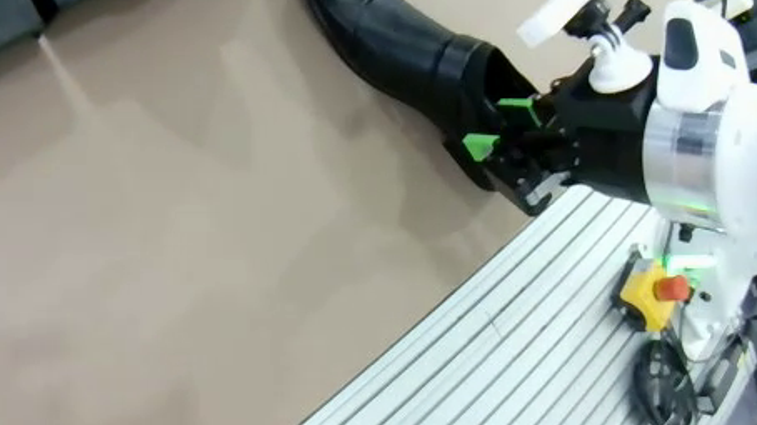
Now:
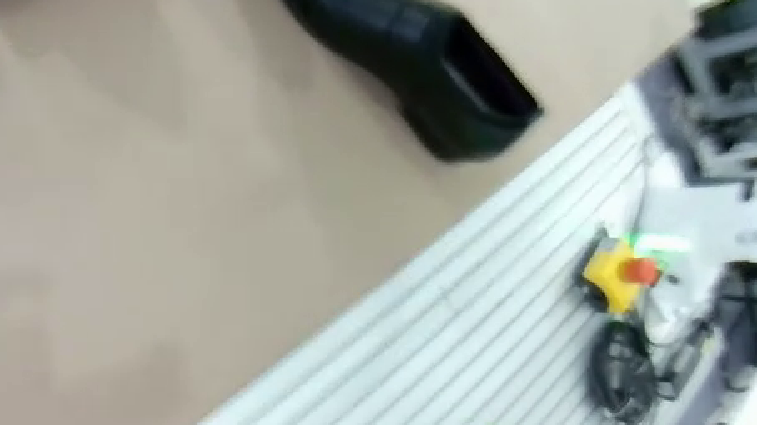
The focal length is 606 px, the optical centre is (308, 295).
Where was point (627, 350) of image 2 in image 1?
[666, 368]
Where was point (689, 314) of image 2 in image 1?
[723, 329]
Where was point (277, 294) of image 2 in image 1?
[341, 319]
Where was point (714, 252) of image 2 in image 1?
[741, 267]
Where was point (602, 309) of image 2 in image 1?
[641, 328]
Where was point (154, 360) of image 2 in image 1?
[229, 384]
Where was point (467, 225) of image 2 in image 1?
[509, 253]
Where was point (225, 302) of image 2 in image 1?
[294, 328]
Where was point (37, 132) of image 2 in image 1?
[112, 171]
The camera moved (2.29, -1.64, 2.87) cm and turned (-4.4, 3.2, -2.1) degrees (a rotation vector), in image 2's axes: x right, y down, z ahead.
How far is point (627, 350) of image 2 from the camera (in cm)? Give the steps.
In image 1: (666, 368)
Lens distortion: too large to triangulate
Depth ≈ 81.4 cm
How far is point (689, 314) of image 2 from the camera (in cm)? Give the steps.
In image 1: (723, 329)
Lens distortion: too large to triangulate
Depth ≈ 91.1 cm
